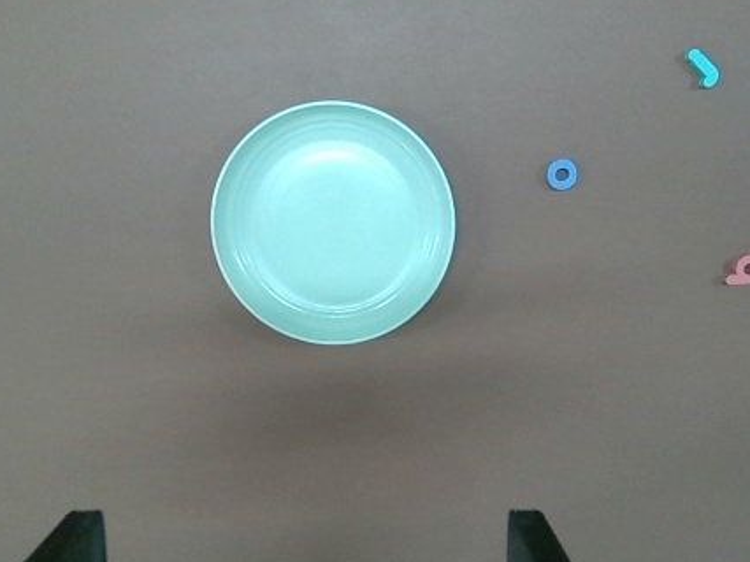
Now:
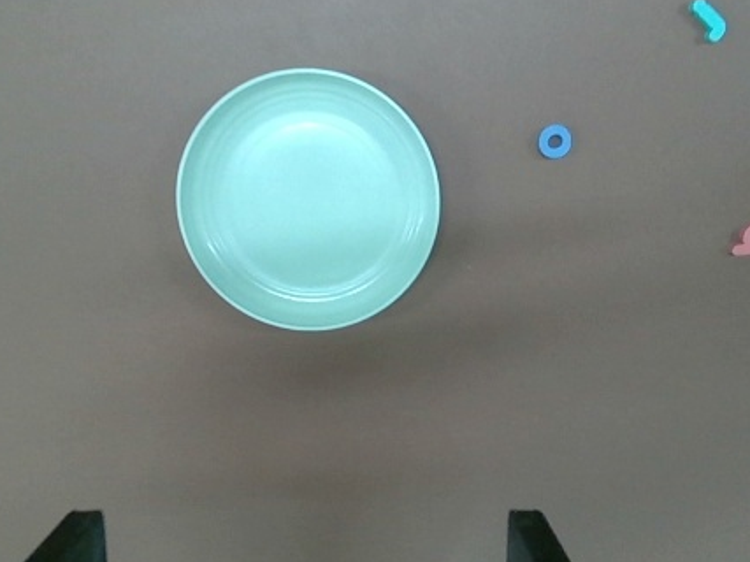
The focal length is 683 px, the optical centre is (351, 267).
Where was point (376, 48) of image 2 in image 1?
[399, 85]
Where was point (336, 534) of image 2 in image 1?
[346, 546]
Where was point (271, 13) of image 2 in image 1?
[304, 50]
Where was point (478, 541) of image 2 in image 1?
[483, 556]
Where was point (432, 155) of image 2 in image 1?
[449, 184]
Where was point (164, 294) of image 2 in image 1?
[192, 307]
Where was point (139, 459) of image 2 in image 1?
[160, 466]
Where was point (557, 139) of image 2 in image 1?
[564, 172]
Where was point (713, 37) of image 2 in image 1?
[707, 84]
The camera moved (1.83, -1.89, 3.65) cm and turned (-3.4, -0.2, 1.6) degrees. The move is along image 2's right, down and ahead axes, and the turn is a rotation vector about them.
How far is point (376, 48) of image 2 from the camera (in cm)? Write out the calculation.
Match in image 1: (399, 85)
Lens distortion: small
Without the rotation = (399, 85) rotated by (3.4, 0.2, -1.6) degrees = (397, 39)
Shift in x = 397 - 376 = 21 px
Pixels from centre = 397 - 351 = 46 px
Depth = (focal length × move right - pixels from centre × move ahead) / shift = (683 × 1.83 - 46 × 3.65) / 21 = (1249.89 - 167.9) / 21 = 1081.99 / 21 = 51.5 cm
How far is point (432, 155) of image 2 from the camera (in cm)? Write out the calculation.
Match in image 1: (449, 184)
Lens distortion: small
Without the rotation = (449, 184) rotated by (3.4, 0.2, -1.6) degrees = (449, 140)
Shift in x = 449 - 432 = 17 px
Pixels from centre = 449 - 351 = 98 px
Depth = (focal length × move right - pixels from centre × move ahead) / shift = (683 × 1.83 - 98 × 3.65) / 17 = (1249.89 - 357.7) / 17 = 892.19 / 17 = 52.5 cm
